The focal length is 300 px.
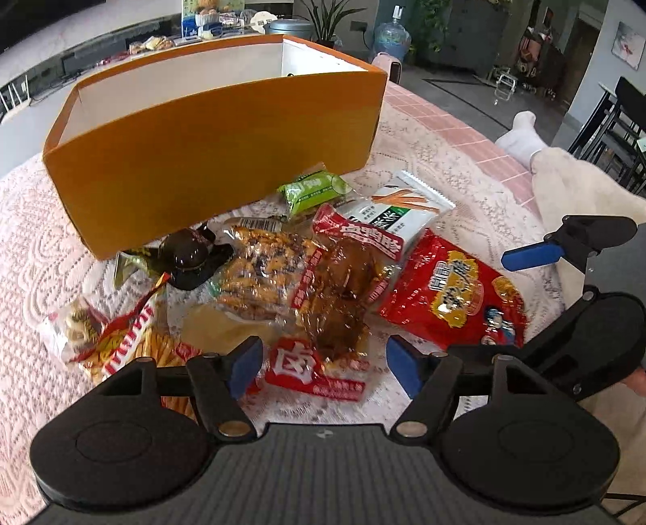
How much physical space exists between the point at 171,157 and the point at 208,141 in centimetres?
3.0

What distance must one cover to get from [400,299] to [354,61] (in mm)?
244

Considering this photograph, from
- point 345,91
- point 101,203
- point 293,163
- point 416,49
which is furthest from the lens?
point 416,49

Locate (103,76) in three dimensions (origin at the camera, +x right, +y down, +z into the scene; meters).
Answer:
(-0.260, -0.228, 0.225)

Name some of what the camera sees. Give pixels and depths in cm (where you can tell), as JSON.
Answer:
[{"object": "red-and-clear meat pack", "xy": [339, 283]}, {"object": "stick-snack bag", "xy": [121, 343]}, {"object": "white sock", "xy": [525, 137], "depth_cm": 46.8}, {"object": "open orange box", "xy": [218, 133], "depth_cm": 19.5}]

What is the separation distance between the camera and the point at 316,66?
12.12 inches

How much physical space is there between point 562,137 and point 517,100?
27.48 inches

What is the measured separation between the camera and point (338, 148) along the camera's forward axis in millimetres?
278

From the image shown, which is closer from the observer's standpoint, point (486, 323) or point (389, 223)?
point (486, 323)

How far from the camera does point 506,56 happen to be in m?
2.722

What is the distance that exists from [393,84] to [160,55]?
0.481 meters

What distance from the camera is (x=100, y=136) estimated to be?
0.138 meters

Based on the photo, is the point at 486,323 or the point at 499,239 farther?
the point at 499,239

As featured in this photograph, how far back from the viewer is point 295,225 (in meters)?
0.224

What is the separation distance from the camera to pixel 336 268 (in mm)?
191

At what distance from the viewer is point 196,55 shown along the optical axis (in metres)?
0.285

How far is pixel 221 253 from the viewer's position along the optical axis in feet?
0.662

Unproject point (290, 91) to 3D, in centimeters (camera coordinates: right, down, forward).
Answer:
(-2.7, -13.7, 20.2)
